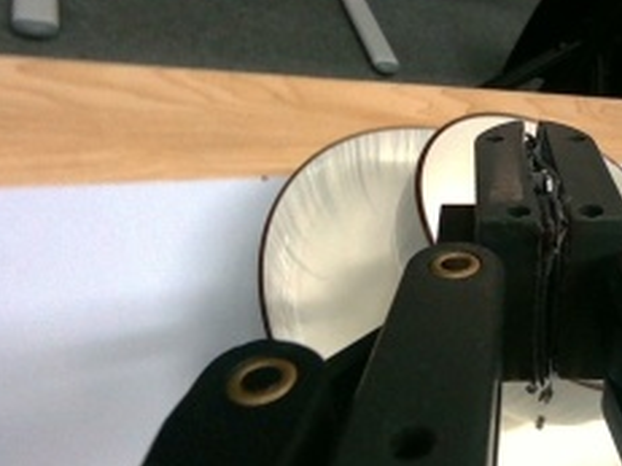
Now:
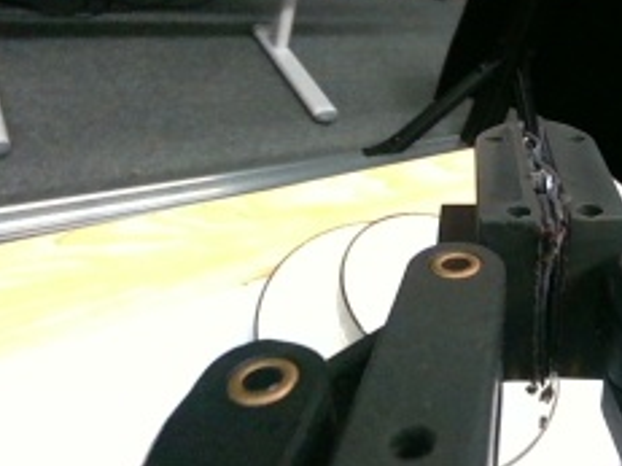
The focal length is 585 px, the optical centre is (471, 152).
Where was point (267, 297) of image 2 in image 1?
[287, 198]
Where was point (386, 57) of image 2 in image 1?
[457, 23]
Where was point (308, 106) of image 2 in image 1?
[369, 53]
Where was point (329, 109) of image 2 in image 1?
[391, 60]
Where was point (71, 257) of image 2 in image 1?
[29, 89]
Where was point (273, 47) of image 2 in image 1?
out of view
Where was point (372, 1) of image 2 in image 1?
out of view
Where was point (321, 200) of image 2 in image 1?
[383, 106]
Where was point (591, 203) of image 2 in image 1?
on the gripper
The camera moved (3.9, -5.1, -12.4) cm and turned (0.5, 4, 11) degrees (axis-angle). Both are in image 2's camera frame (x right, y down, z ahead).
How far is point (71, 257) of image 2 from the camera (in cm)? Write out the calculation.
In image 1: (29, 89)
Lens distortion: small
Without the rotation = (29, 89) rotated by (-0.5, -4, -11) degrees = (-42, 185)
Disparity in x = -42 − 71 = -113 px
Pixels from centre = -42 − 471 = -513 px
Depth = (focal length × move right − pixels from centre × move ahead) ÷ disparity = (585 × 3.9 − (-513) × (-12.4)) ÷ (-113) = (2281.5 − 6361.2) ÷ (-113) = -4079.7 ÷ (-113) = 36.1 cm
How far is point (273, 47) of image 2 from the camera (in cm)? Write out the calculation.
In image 1: out of view, so can't triangulate
Depth by eye ≈ 179.4 cm
